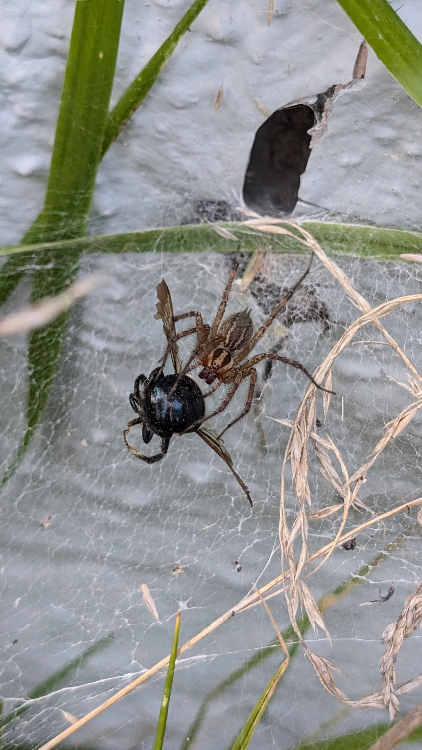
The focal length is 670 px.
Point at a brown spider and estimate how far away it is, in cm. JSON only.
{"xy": [230, 349], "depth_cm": 9.5}
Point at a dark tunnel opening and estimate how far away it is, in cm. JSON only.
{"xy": [278, 160], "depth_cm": 9.6}
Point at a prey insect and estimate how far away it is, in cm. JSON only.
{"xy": [172, 400], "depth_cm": 8.1}
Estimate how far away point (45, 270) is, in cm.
9.2
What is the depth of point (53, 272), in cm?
9.3
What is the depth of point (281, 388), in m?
0.10
